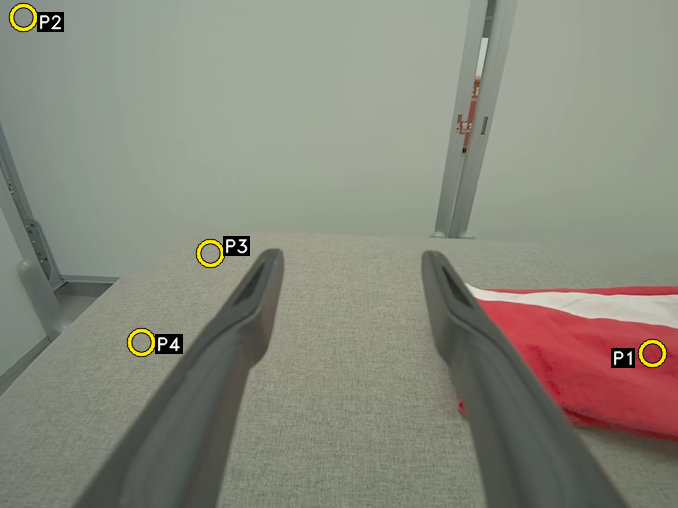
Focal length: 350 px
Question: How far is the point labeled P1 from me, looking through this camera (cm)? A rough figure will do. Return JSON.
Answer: {"value_cm": 25}

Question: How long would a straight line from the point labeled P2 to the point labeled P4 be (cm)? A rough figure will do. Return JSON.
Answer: {"value_cm": 75}

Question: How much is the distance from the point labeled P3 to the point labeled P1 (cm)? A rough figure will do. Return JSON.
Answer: {"value_cm": 46}

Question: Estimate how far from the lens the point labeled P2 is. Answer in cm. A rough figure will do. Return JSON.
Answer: {"value_cm": 61}

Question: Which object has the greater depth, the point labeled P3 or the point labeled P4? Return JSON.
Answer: {"value": "point labeled P3"}

